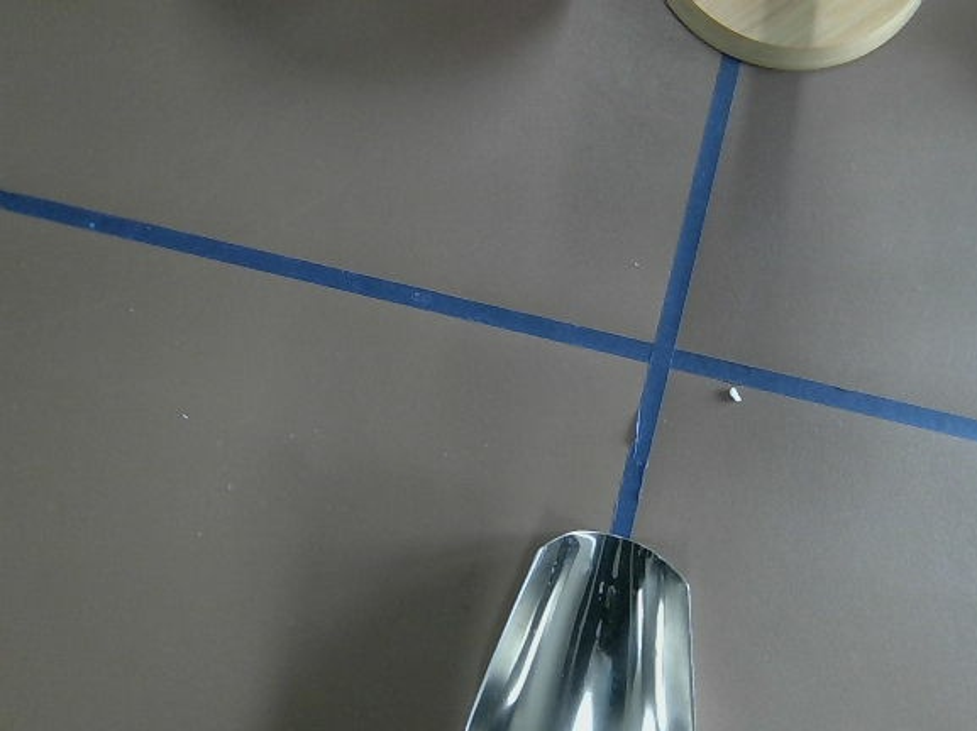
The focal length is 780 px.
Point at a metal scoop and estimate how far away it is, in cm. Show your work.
Pixel: (581, 718)
Opposite edges: (488, 671), (691, 671)
Apparent span = 691 - 488 = 203 px
Real span ~ 9.0 cm
Depth = focal length * real span / apparent span = 780 * 9.0 / 203 = 34.6 cm
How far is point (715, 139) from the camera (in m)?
0.39
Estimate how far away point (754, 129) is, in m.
0.39
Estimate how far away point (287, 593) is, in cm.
36.5
